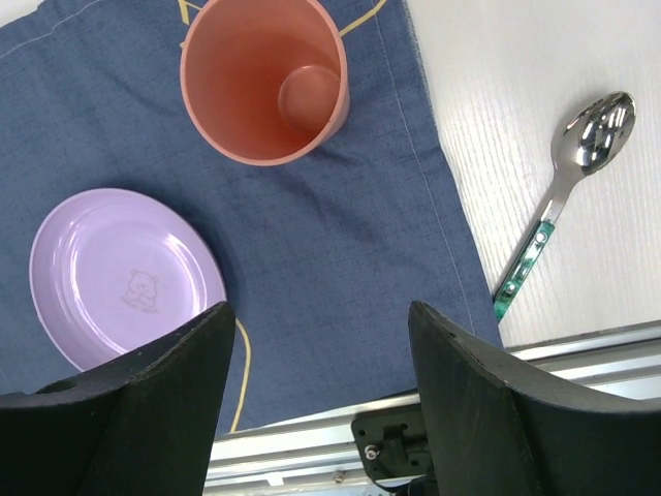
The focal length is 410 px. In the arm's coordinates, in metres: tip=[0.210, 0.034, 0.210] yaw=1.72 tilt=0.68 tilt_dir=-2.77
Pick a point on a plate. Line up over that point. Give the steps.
Plate: pixel (122, 273)
Spot straight below the gripper: (365, 227)
Offset right in the picture ≈ -0.233 m
Offset up in the picture ≈ -0.052 m
Picture right, in the arm's axes = (cos(yaw), sin(yaw)) = (cos(1.72), sin(1.72)) = (-0.149, 0.989)
Picture up, in the arm's axes = (-sin(yaw), cos(yaw)) = (-0.989, -0.149)
Move = offset right × picture right + offset up × picture up = -0.233 × (-0.149, 0.989) + (-0.052) × (-0.989, -0.149) = (0.086, -0.223) m
Target = tip + move = (0.210, 0.034) + (0.086, -0.223) = (0.296, -0.189) m
Length of the move = √(0.086² + (-0.223)²) = 0.239 m
Lined up to begin with (within 0.02 m)? 0.239 ≥ 0.02, so no
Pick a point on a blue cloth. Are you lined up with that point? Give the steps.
Blue cloth: pixel (326, 242)
Spot straight below the gripper: (365, 227)
Offset right in the picture ≈ -0.033 m
Offset up in the picture ≈ -0.013 m
Picture right, in the arm's axes = (cos(yaw), sin(yaw)) = (cos(1.72), sin(1.72)) = (-0.149, 0.989)
Picture up, in the arm's axes = (-sin(yaw), cos(yaw)) = (-0.989, -0.149)
Move = offset right × picture right + offset up × picture up = -0.033 × (-0.149, 0.989) + (-0.013) × (-0.989, -0.149) = (0.018, -0.031) m
Target = tip + move = (0.210, 0.034) + (0.018, -0.031) = (0.228, 0.003) m
Length of the move = √(0.018² + (-0.031)²) = 0.036 m
Lined up (within 0.02 m)? 0.036 ≥ 0.02, so no
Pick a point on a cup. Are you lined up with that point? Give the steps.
Cup: pixel (264, 80)
Spot straight below the gripper: (365, 227)
Offset right in the picture ≈ -0.072 m
Offset up in the picture ≈ 0.111 m
Picture right, in the arm's axes = (cos(yaw), sin(yaw)) = (cos(1.72), sin(1.72)) = (-0.149, 0.989)
Picture up, in the arm's axes = (-sin(yaw), cos(yaw)) = (-0.989, -0.149)
Move = offset right × picture right + offset up × picture up = -0.072 × (-0.149, 0.989) + 0.111 × (-0.989, -0.149) = (-0.099, -0.088) m
Target = tip + move = (0.210, 0.034) + (-0.099, -0.088) = (0.111, -0.054) m
Length of the move = √((-0.099)² + (-0.088)²) = 0.132 m
Lined up (within 0.02 m)? 0.132 ≥ 0.02, so no
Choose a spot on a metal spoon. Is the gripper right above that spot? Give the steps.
Metal spoon: pixel (597, 133)
Spot straight below the gripper: (365, 227)
Offset right in the picture ≈ 0.158 m
Offset up in the picture ≈ 0.073 m
Picture right, in the arm's axes = (cos(yaw), sin(yaw)) = (cos(1.72), sin(1.72)) = (-0.149, 0.989)
Picture up, in the arm's axes = (-sin(yaw), cos(yaw)) = (-0.989, -0.149)
Move = offset right × picture right + offset up × picture up = 0.158 × (-0.149, 0.989) + 0.073 × (-0.989, -0.149) = (-0.096, 0.145) m
Target = tip + move = (0.210, 0.034) + (-0.096, 0.145) = (0.114, 0.179) m
Length of the move = √((-0.096)² + 0.145²) = 0.174 m
Lined up (within 0.02 m)? 0.174 ≥ 0.02, so no
